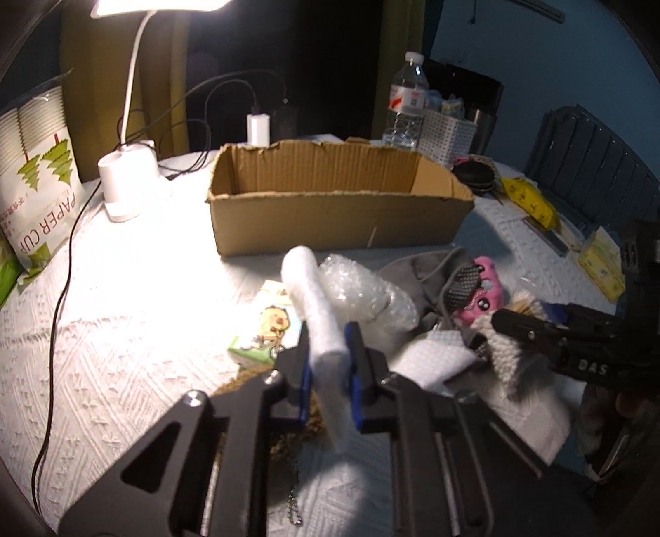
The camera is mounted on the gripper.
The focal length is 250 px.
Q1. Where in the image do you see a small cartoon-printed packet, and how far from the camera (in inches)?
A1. (268, 330), 6 inches

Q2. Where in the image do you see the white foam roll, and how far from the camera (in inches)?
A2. (313, 305), 5 inches

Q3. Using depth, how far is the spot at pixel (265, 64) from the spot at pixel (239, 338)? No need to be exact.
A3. 32 inches

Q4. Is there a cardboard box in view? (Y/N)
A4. Y

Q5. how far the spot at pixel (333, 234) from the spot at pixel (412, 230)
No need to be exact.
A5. 3 inches

